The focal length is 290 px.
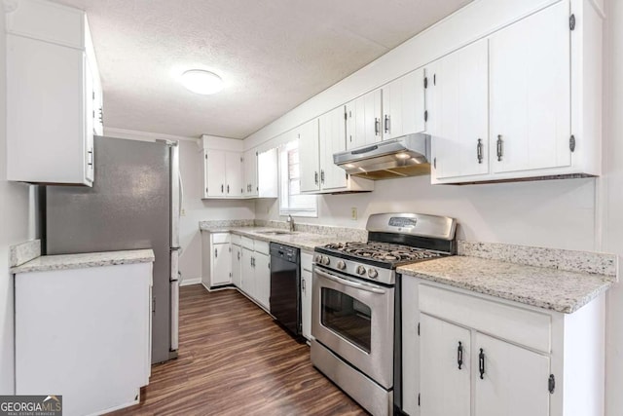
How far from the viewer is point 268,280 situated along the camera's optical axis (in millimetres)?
3303

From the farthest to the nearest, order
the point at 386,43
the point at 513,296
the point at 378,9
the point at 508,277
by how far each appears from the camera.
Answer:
the point at 386,43 → the point at 378,9 → the point at 508,277 → the point at 513,296

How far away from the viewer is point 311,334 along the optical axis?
2463 millimetres

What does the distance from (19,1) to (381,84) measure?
91.1 inches

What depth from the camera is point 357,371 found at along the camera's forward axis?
1875 mm

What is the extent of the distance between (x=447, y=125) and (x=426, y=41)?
63 centimetres

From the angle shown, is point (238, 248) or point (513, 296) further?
point (238, 248)

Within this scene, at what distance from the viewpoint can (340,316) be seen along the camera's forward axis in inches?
82.0

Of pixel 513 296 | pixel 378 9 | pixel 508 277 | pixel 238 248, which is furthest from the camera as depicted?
pixel 238 248

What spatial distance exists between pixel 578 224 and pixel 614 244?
159 mm

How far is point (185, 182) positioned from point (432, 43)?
4245mm

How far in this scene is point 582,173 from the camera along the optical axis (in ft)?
4.44

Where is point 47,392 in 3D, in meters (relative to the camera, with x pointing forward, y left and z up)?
(1.67, 1.54, -1.07)

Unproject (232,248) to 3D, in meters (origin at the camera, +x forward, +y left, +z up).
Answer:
(4.50, 1.25, -0.64)

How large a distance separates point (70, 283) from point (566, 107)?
9.22 ft

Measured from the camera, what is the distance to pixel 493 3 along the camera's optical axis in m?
1.60

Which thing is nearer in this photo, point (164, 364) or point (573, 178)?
point (573, 178)

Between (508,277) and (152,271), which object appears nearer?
(508,277)

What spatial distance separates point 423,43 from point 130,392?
305cm

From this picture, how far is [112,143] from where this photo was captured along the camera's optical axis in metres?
2.17

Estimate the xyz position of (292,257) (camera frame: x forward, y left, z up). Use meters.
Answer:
(2.75, 0.18, -0.48)

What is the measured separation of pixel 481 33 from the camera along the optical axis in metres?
1.65

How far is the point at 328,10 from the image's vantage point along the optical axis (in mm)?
1795
